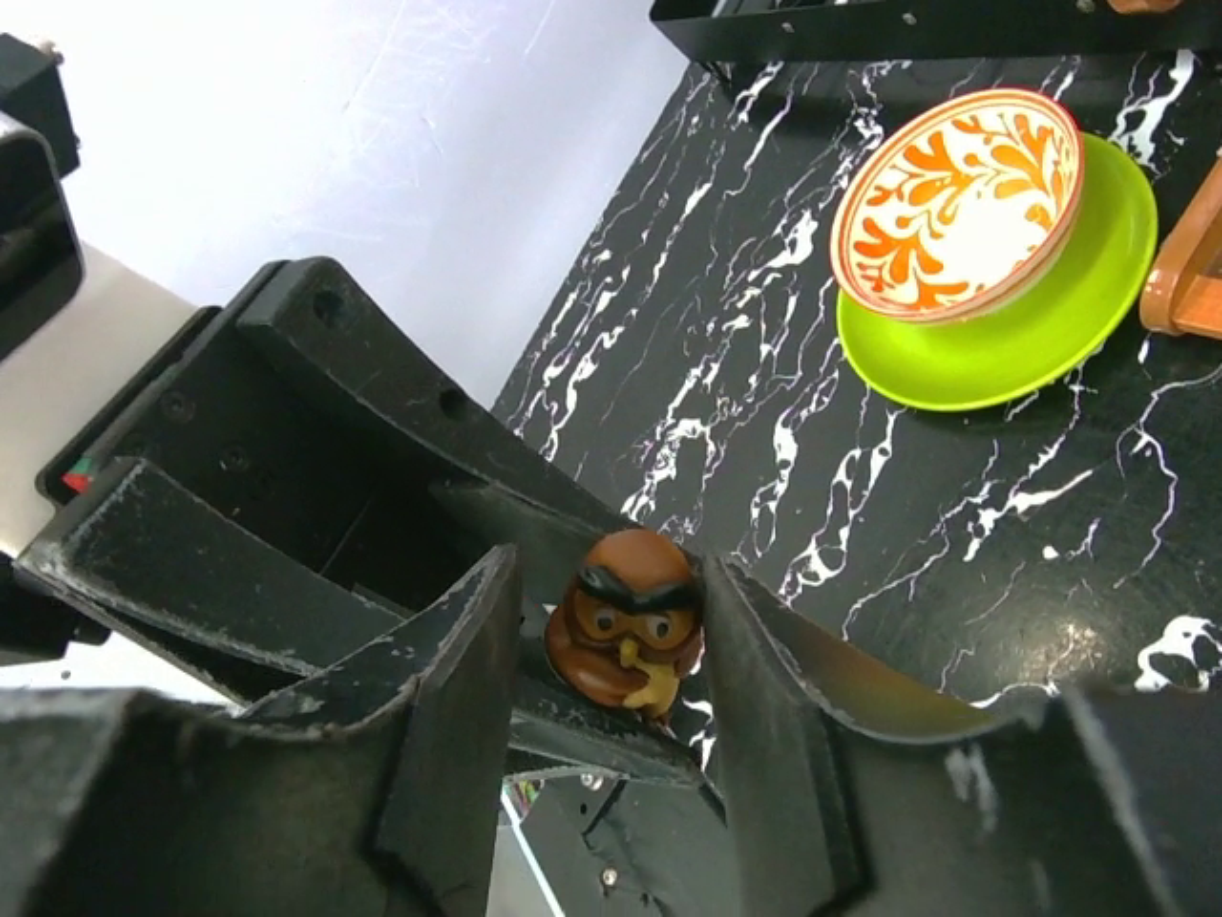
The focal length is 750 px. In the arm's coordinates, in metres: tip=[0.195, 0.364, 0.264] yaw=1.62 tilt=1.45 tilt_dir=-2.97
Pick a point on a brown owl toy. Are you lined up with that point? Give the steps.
Brown owl toy: pixel (631, 608)
Spot straight below the gripper: (609, 564)
Gap right in the picture ≈ 0.008 m
Gap up in the picture ≈ -0.011 m
Picture right, in the arm's axes = (cos(yaw), sin(yaw)) = (cos(1.62), sin(1.62)) = (-0.049, 0.999)
Picture up, in the arm's axes = (-sin(yaw), cos(yaw)) = (-0.999, -0.049)
Move = gap right * picture right + gap up * picture up = 0.008 * (-0.049, 0.999) + (-0.011) * (-0.999, -0.049) = (0.011, 0.009) m
New position = tip + move = (0.195, 0.364) + (0.011, 0.009) = (0.206, 0.373) m
Length of the move = sqrt(0.011^2 + 0.009^2) = 0.014 m
Lined up (within 0.02 m)? 0.014 < 0.02, so yes
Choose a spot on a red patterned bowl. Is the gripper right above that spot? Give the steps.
Red patterned bowl: pixel (965, 201)
Spot straight below the gripper: (609, 564)
Gap right in the picture ≈ 0.038 m
Gap up in the picture ≈ 0.247 m
Picture right, in the arm's axes = (cos(yaw), sin(yaw)) = (cos(1.62), sin(1.62)) = (-0.049, 0.999)
Picture up, in the arm's axes = (-sin(yaw), cos(yaw)) = (-0.999, -0.049)
Move = gap right * picture right + gap up * picture up = 0.038 * (-0.049, 0.999) + 0.247 * (-0.999, -0.049) = (-0.249, 0.026) m
New position = tip + move = (0.195, 0.364) + (-0.249, 0.026) = (-0.054, 0.390) m
Length of the move = sqrt((-0.249)^2 + 0.026^2) = 0.250 m
Lined up (within 0.02 m)? 0.250 >= 0.02, so no
